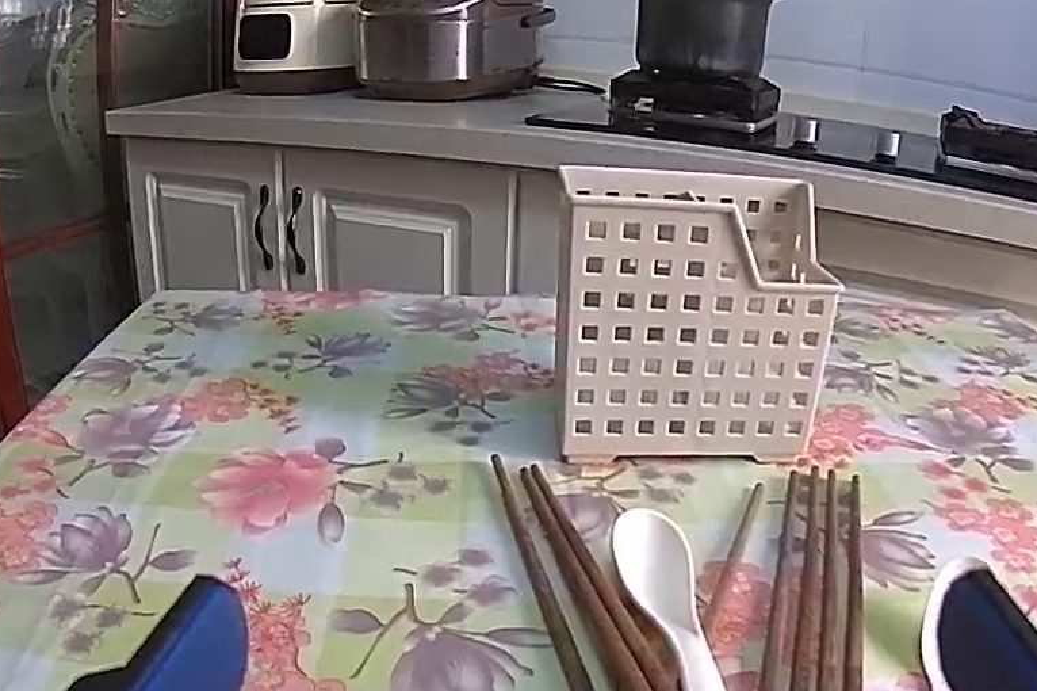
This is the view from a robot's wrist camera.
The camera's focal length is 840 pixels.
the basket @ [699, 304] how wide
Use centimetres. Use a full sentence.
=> The basket @ [699, 304] measures 14.6 centimeters across.
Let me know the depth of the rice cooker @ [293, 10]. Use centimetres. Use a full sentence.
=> The estimated depth of the rice cooker @ [293, 10] from the camera is 128.6 centimeters.
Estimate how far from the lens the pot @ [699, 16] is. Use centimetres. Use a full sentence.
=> In camera coordinates, the pot @ [699, 16] has a depth of 106.8 centimeters.
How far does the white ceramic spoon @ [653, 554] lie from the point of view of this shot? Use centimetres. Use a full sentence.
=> The white ceramic spoon @ [653, 554] has a depth from the camera of 37.0 centimeters.
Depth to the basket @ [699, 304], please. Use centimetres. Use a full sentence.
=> From the viewpoint of this photo, the basket @ [699, 304] is 42.4 centimeters away.
